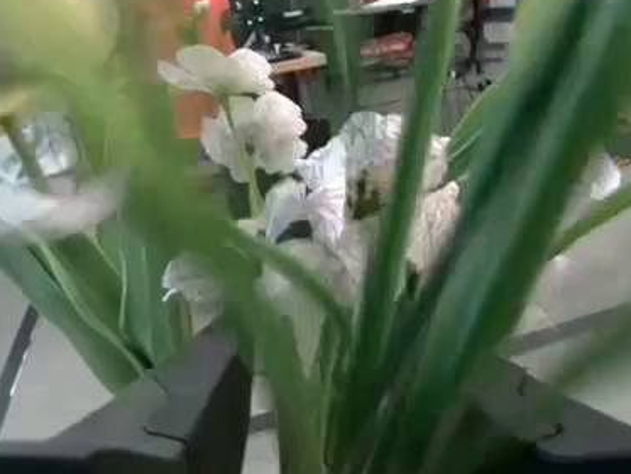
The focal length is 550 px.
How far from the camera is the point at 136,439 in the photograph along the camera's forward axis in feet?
0.184

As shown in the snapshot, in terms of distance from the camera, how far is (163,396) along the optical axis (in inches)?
2.60

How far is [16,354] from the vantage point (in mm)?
2062

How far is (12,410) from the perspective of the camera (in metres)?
1.753

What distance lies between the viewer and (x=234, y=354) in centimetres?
8.2

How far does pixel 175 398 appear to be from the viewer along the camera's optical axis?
6.6 centimetres

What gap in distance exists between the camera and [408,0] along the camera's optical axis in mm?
2866

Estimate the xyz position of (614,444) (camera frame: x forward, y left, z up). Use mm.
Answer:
(58, -30, -21)

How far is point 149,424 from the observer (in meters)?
0.060

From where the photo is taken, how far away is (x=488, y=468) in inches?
2.64
